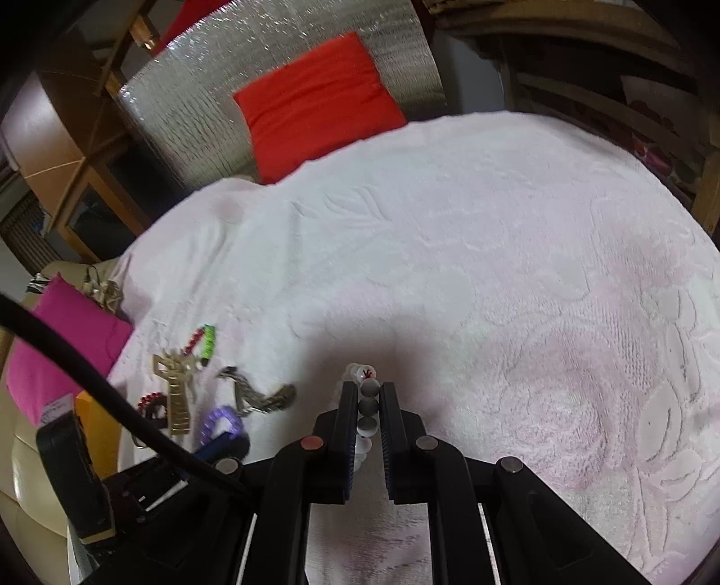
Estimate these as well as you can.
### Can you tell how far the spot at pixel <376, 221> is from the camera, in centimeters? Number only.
27.7

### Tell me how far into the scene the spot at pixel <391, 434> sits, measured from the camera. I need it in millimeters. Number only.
81

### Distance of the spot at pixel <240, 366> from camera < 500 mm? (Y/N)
Y.

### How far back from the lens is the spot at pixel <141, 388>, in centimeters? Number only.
29.3

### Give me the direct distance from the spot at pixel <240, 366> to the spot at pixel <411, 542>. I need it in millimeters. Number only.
202

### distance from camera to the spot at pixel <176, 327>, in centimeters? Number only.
33.5

